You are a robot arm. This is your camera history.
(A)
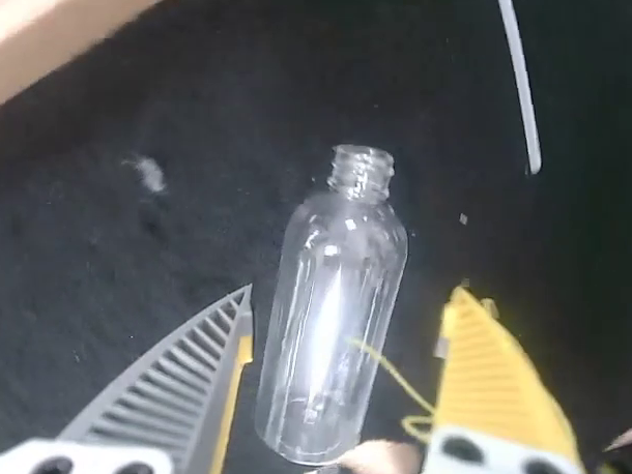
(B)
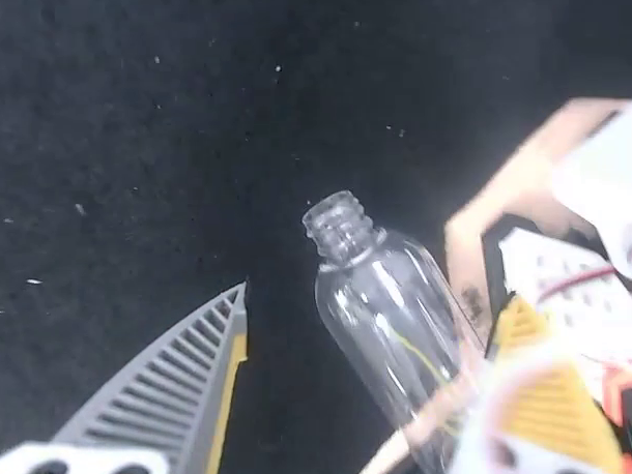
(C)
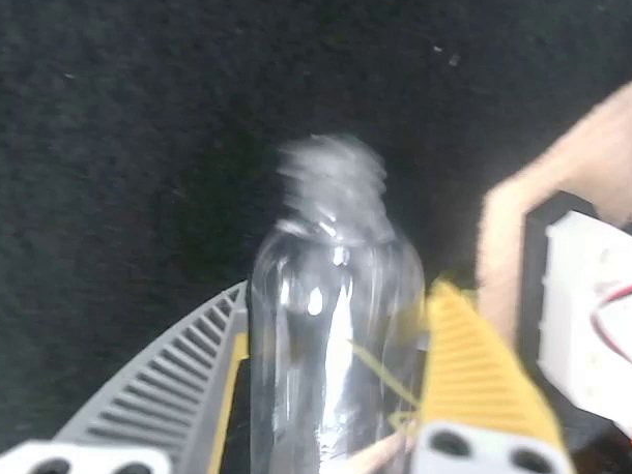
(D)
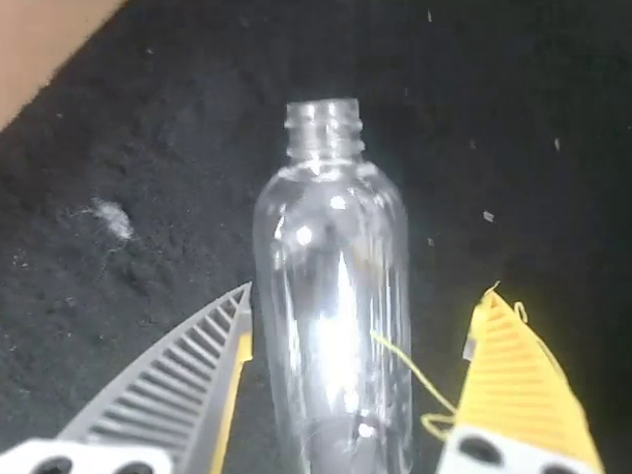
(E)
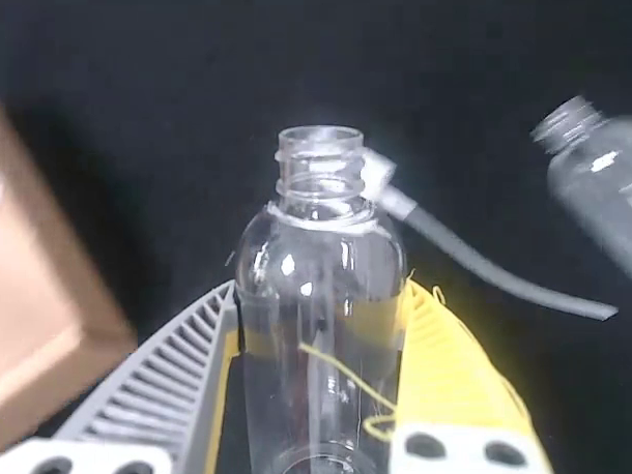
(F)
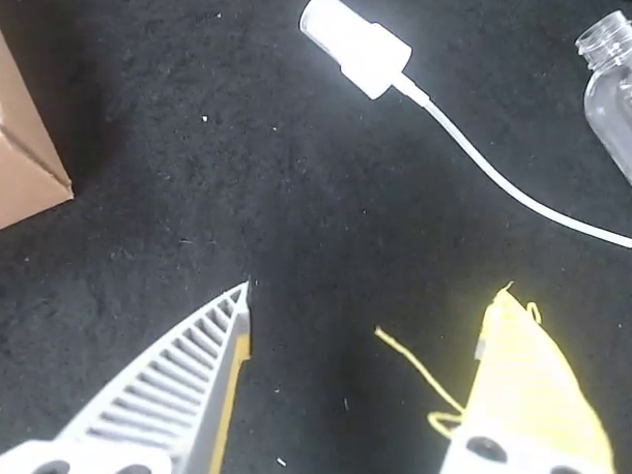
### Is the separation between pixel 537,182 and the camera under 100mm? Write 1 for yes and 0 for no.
0

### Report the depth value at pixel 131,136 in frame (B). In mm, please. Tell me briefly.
163mm or so.

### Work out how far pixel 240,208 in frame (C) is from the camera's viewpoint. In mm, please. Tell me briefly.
130mm or so.

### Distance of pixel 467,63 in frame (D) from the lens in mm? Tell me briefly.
I'd say 133mm.

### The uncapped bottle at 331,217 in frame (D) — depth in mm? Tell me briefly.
Roughly 114mm.

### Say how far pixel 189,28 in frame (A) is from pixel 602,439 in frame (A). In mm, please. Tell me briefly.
About 244mm apart.

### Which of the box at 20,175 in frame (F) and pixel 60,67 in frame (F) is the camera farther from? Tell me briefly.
That would be pixel 60,67 in frame (F).

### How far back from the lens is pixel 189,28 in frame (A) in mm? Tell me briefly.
Estimated at 155mm.

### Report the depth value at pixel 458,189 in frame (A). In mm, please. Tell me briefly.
The depth is 174mm.

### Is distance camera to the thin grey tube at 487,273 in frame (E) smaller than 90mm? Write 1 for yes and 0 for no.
0

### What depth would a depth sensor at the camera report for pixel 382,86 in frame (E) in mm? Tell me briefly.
I'd say 244mm.

